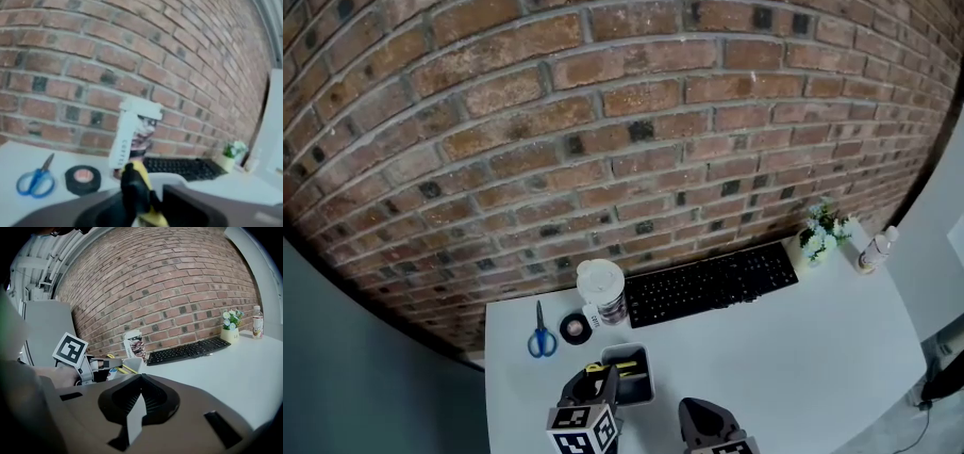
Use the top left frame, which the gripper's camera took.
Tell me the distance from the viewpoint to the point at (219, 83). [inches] 17.8 in
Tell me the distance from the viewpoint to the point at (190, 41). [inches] 13.9 in
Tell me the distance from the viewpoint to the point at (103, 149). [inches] 12.0 in
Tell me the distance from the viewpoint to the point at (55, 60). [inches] 8.9 in
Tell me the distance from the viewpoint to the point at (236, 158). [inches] 14.3 in
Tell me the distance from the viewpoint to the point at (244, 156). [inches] 34.5 in
